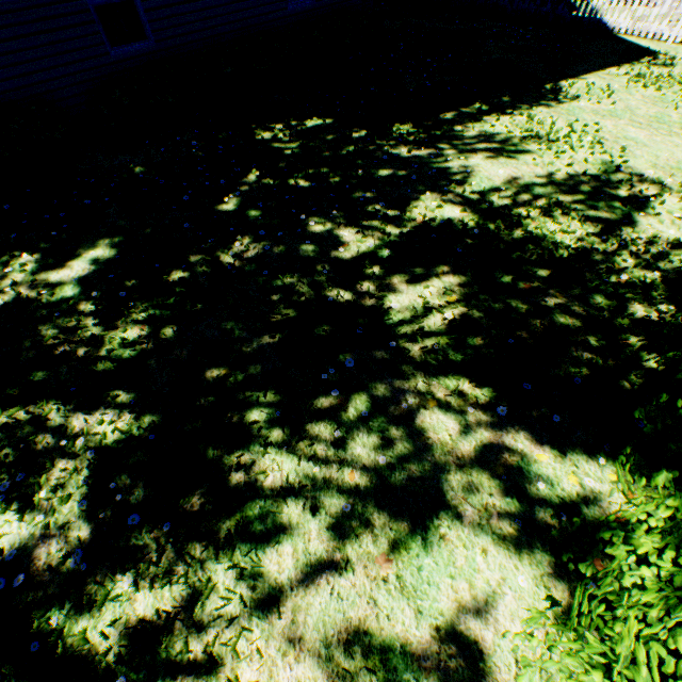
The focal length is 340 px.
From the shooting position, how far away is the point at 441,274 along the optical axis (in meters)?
4.63

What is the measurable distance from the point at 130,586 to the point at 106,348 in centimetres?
254

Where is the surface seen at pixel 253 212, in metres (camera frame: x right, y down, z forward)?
(-1.43, -2.09, 5.54)

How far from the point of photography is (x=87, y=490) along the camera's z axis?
308 centimetres

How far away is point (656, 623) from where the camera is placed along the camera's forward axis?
1.40 m

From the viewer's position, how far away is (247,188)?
5969 millimetres

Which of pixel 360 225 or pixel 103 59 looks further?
pixel 103 59

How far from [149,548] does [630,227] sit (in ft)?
23.7

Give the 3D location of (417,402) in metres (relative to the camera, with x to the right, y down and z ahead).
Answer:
(0.79, 0.64, 3.54)

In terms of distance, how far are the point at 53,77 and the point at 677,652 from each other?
11.9 m

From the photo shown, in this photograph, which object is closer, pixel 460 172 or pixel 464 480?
pixel 464 480

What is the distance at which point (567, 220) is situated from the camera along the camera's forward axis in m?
5.24

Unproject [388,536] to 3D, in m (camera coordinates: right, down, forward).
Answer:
(0.39, 1.63, 2.84)

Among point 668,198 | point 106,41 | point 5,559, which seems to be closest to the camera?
point 5,559

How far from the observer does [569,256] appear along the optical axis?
476cm

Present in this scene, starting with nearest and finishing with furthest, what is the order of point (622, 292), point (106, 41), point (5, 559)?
point (5, 559)
point (622, 292)
point (106, 41)

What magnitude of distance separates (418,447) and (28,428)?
12.8ft

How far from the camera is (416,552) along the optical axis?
2768 mm

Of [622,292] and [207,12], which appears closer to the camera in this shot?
[622,292]

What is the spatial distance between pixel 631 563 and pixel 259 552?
98.0 inches

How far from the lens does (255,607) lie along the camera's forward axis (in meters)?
2.58

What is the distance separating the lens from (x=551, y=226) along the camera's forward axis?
5211 mm

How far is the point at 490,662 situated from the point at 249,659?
169cm
